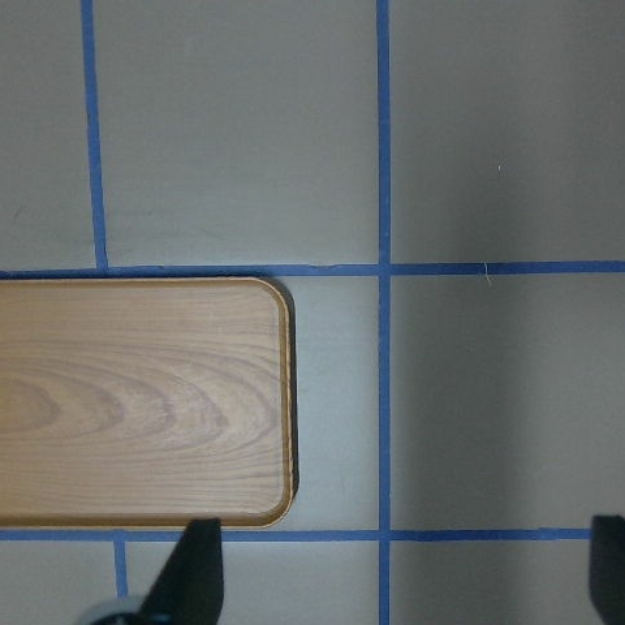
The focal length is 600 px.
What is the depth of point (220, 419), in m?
0.534
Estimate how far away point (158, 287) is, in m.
0.520
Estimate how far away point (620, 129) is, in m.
0.500
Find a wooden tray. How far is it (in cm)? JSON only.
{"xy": [107, 402], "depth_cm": 53.3}
